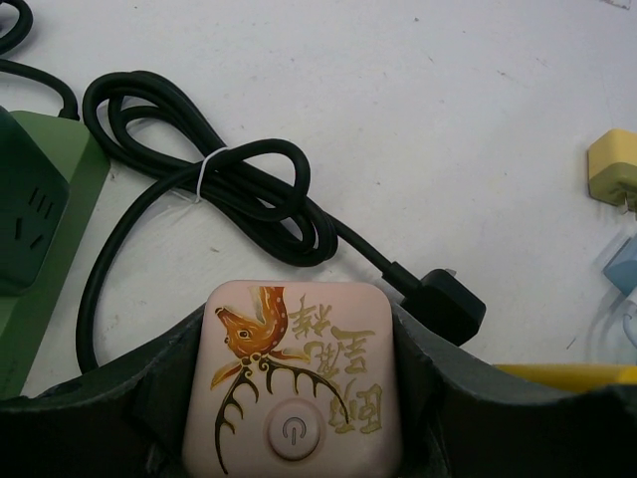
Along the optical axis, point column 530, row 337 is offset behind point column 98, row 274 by 3 cm.
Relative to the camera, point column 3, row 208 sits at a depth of 13 cm.
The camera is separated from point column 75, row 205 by 19 cm.
